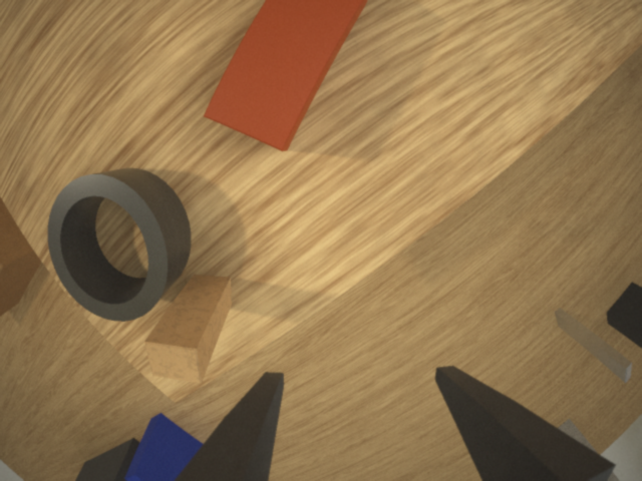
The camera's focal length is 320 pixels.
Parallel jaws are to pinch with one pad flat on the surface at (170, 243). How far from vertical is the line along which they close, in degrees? 89
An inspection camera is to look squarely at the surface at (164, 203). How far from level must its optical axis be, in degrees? 0
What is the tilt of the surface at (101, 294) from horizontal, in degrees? 90
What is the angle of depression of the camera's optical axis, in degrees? 73
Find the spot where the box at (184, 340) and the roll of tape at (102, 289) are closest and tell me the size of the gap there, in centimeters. 0.9
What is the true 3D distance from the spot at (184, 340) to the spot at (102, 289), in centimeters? 10.4
